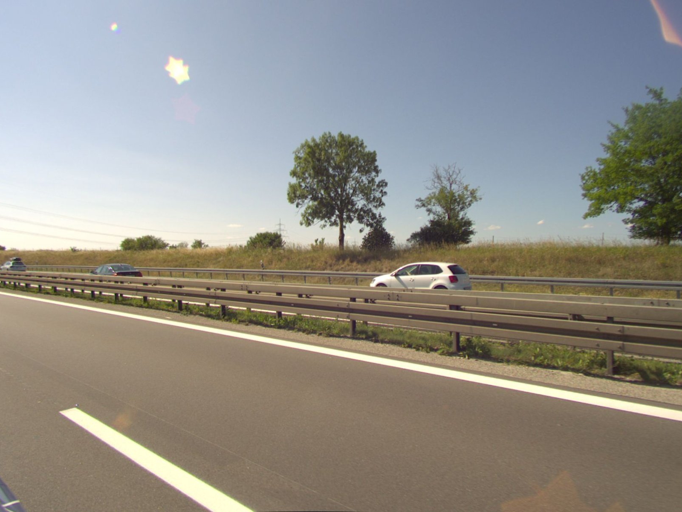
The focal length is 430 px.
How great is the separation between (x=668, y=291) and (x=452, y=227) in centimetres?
1515

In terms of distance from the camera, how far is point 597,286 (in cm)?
1723

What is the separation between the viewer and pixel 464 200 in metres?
30.2

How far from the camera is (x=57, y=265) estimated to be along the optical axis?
63266mm

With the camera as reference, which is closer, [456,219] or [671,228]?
[671,228]

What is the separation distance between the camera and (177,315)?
1125 cm

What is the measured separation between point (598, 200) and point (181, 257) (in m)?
38.1

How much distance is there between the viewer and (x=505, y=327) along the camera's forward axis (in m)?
6.12

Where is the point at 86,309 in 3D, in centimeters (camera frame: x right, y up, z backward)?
(-793, -161, -1275)

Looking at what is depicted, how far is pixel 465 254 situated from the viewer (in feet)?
85.1

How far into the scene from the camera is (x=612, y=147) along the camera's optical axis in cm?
2549

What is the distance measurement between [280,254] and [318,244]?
350 cm

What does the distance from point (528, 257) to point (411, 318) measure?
60.0ft

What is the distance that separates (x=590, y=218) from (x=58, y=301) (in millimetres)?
27635

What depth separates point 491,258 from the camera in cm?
2401

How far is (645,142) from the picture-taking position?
2342cm

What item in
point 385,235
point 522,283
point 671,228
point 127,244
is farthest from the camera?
point 127,244

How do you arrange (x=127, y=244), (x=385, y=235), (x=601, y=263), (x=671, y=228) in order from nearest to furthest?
1. (x=601, y=263)
2. (x=671, y=228)
3. (x=385, y=235)
4. (x=127, y=244)

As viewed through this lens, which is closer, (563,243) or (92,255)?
(563,243)

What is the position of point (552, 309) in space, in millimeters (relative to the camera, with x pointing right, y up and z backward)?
(2809, -693, -5881)

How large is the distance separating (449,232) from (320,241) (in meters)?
12.0

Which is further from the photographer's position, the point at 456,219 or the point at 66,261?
the point at 66,261

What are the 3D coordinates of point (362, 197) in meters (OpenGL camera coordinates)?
(1.55, 4.28, -32.16)
